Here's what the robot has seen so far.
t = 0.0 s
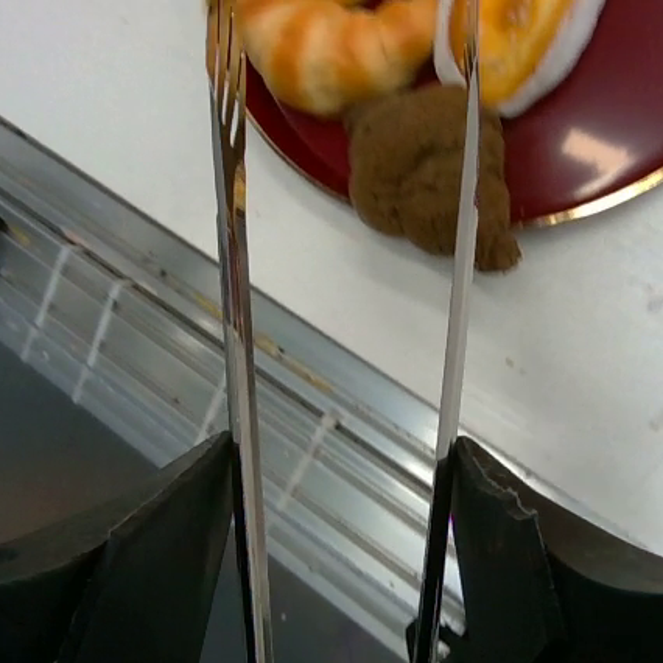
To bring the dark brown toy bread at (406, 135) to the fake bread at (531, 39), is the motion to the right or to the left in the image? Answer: right
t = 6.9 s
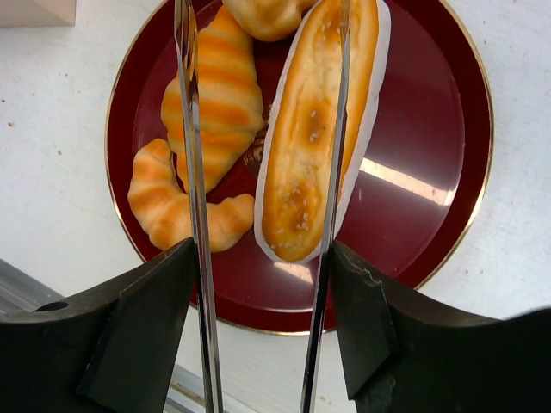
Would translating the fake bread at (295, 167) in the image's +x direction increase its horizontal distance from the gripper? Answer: yes
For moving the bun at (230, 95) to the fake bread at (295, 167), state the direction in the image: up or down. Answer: down
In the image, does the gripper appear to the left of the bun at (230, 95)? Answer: no
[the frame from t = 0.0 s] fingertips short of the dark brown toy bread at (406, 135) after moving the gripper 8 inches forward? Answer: no
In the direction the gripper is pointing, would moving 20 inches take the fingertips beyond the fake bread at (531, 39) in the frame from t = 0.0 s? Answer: yes
